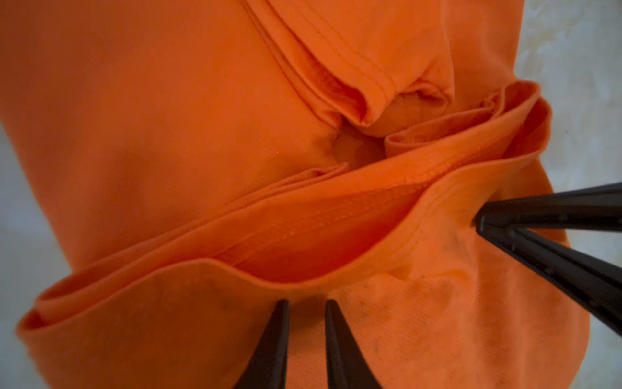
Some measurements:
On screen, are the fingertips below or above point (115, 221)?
below

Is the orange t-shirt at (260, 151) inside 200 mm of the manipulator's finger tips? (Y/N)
Y

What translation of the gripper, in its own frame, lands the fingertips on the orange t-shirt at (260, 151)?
left: 20 mm / up: 60 mm / forward: 25 mm

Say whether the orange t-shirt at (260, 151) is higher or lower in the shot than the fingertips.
higher

